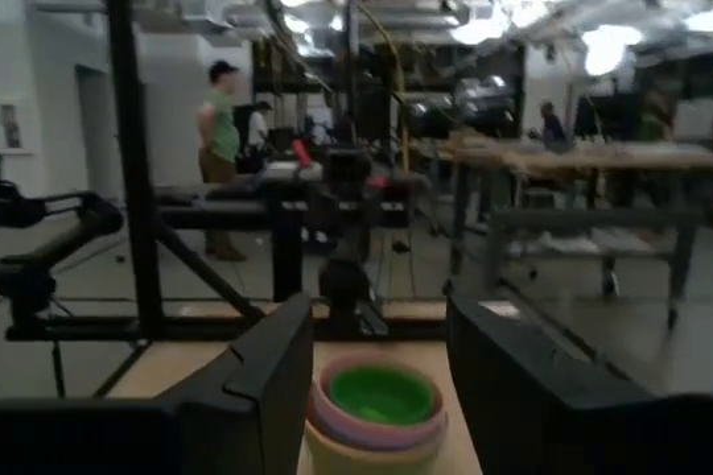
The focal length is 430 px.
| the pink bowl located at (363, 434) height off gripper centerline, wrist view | 28.0 centimeters down. |
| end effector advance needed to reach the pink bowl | 23.7 centimeters. |
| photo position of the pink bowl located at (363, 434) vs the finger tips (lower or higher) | Lower. |
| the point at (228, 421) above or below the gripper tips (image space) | Below. |
